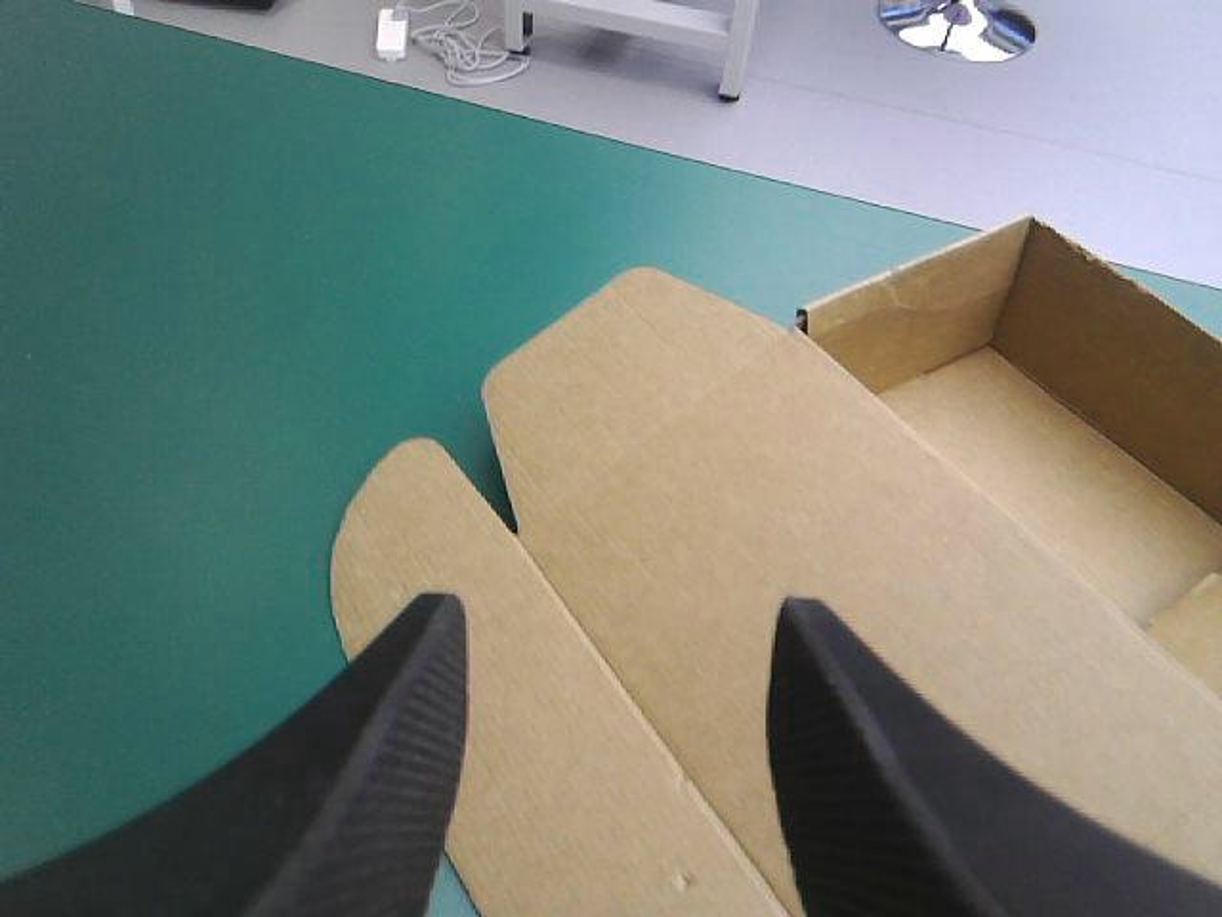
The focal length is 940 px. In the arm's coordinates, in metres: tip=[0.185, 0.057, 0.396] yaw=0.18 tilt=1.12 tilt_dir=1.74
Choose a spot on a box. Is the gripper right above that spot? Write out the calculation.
Box: at (711, 463)
Going straight down, the gripper lands: below the image
Error right in the image ≈ 0.062 m
Error up in the image ≈ 0.260 m
Image right, in the arm's axes = (cos(yaw), sin(yaw)) = (cos(0.18), sin(0.18)) = (0.984, 0.179)
Image up, in the arm's axes = (-sin(yaw), cos(yaw)) = (-0.179, 0.984)
Move = error right × image right + error up × image up = 0.062 × (0.984, 0.179) + 0.260 × (-0.179, 0.984) = (0.014, 0.267) m
Target = tip + move = (0.185, 0.057) + (0.014, 0.267) = (0.199, 0.324) m
Distance to move = √(0.014² + 0.267²) = 0.267 m
Lined up (within 0.02 m)? 0.267 ≥ 0.02, so no
